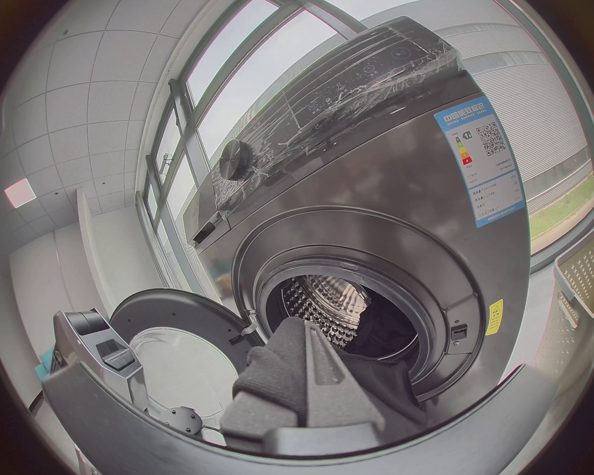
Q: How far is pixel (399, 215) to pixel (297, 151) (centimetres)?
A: 12.2 centimetres
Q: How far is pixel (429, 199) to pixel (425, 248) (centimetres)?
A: 4.8 centimetres
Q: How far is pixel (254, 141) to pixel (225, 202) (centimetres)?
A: 10.4 centimetres
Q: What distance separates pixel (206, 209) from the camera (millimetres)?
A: 285 millimetres
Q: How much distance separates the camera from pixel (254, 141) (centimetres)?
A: 19.1 centimetres
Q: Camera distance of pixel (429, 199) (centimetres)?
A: 11.7 centimetres
